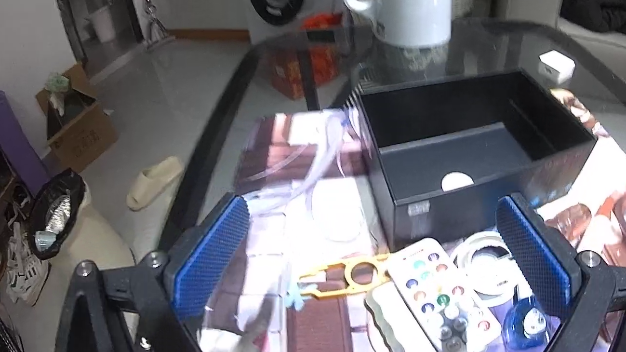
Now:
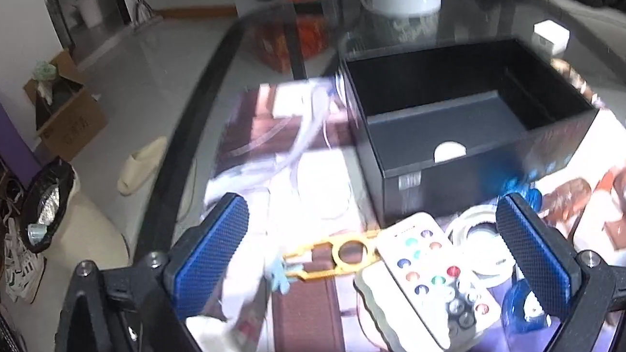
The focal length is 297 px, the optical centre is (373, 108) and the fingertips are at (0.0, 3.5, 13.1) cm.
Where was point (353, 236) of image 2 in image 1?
[364, 259]
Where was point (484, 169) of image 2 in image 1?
[489, 197]
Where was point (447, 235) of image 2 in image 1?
[453, 259]
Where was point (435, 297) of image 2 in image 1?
[440, 315]
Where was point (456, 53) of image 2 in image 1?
[464, 86]
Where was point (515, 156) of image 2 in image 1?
[518, 185]
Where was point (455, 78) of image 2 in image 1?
[463, 110]
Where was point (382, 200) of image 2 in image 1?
[393, 226]
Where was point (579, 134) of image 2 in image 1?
[578, 163]
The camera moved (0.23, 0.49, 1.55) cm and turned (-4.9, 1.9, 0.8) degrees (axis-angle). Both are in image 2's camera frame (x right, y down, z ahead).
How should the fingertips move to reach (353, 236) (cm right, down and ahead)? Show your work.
Same point in image 1: (364, 259)
Lens distortion: too large to triangulate
Depth ~ 18.9 cm
Right of the camera ~ -1.3 cm
Down from the camera ~ 8.7 cm
Offset = (right, down, depth) - fingertips = (-1.3, 8.7, 18.9) - (0.0, 3.5, 13.1) = (-1.3, 5.2, 5.8) cm
If I closed now, would that point be between the fingertips? no
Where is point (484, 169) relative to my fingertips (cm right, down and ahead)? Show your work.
Same point in image 1: (489, 197)
Lens distortion: too large to triangulate
Depth ~ 16.5 cm
Right of the camera ~ 6.6 cm
Down from the camera ~ 3.6 cm
Offset = (right, down, depth) - fingertips = (6.6, 3.6, 16.5) - (0.0, 3.5, 13.1) = (6.6, 0.1, 3.4) cm
If I closed now, would that point be between the fingertips? no
